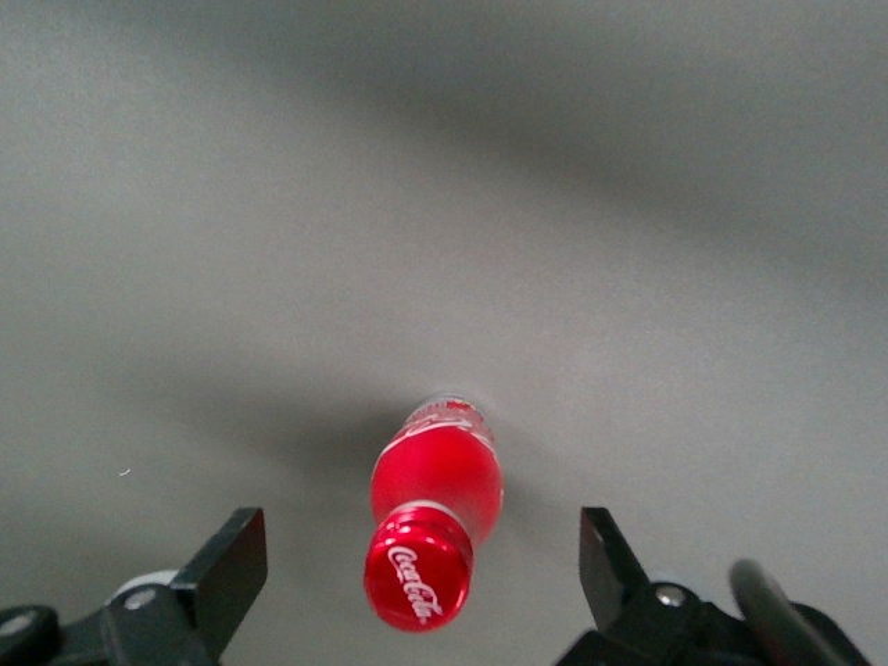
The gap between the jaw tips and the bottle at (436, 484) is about 1.1 cm.
